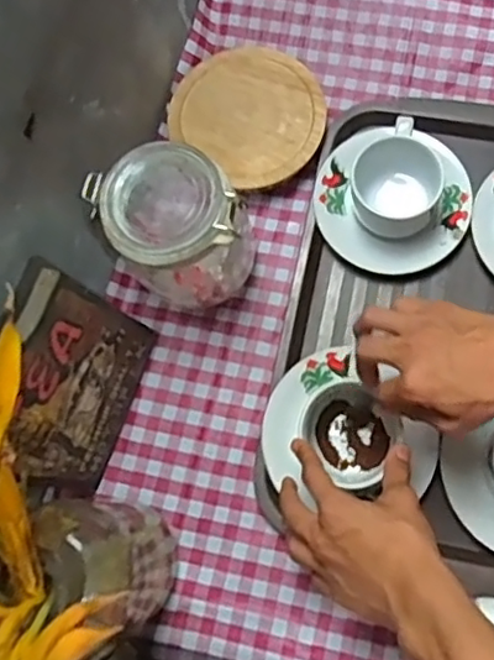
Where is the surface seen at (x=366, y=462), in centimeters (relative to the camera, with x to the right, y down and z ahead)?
(10.1, 10.9, 59.3)

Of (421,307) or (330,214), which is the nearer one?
(421,307)

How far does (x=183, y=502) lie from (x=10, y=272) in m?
0.25

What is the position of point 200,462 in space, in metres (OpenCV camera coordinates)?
(-0.038, 0.112, 0.634)

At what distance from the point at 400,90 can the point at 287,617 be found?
1.612ft

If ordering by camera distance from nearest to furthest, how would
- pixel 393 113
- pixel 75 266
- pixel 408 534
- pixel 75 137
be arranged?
pixel 408 534 < pixel 75 137 < pixel 75 266 < pixel 393 113

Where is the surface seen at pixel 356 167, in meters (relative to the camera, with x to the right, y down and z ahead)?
(0.099, -0.147, 0.606)

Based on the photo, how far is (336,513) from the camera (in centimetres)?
47.3

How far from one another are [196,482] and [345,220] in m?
0.27

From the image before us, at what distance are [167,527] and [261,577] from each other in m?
0.09

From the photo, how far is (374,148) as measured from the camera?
23.70 inches

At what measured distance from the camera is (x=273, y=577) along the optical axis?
1.986 feet

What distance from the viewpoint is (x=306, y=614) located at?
23.40 inches

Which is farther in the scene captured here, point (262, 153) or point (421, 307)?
point (262, 153)

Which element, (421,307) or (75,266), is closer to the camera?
(421,307)

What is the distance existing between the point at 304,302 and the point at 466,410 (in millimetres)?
221

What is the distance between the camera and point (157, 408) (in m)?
0.65

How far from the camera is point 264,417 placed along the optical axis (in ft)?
2.03

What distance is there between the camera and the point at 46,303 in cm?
48.1

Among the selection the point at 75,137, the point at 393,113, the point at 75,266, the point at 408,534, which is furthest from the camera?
the point at 393,113

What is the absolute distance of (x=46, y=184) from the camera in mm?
516

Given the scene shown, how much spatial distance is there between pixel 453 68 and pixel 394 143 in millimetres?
138

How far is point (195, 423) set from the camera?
641mm
